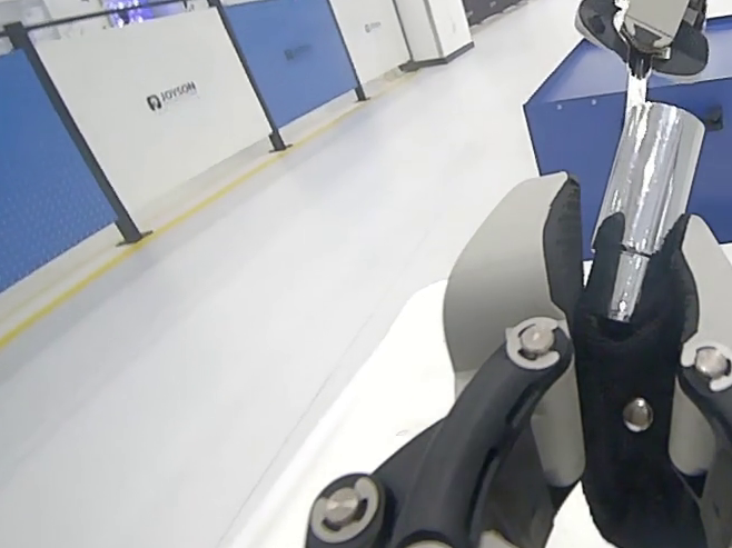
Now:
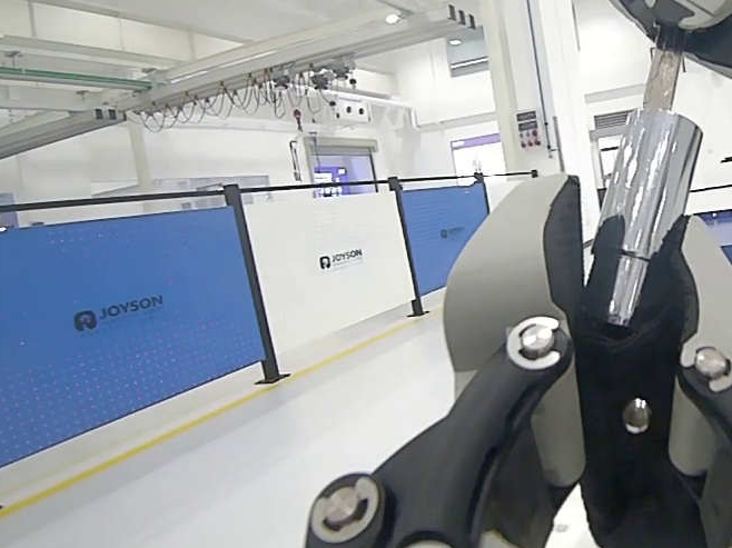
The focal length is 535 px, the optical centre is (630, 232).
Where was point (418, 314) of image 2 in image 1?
[280, 148]
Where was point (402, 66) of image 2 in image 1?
out of view
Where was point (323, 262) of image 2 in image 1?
[152, 103]
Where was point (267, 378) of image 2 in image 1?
[127, 238]
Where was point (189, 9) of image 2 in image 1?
out of view
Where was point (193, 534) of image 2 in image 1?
[111, 405]
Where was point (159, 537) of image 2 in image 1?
[76, 415]
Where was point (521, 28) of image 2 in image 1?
out of view
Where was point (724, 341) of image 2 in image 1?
moved
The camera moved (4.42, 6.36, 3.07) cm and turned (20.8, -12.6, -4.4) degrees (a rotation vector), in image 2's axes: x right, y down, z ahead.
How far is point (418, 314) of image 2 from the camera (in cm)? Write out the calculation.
In image 1: (280, 148)
Lens distortion: too large to triangulate
Depth ≈ 452.7 cm
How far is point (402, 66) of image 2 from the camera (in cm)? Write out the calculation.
In image 1: out of view, so can't triangulate
Depth ≈ 752.3 cm
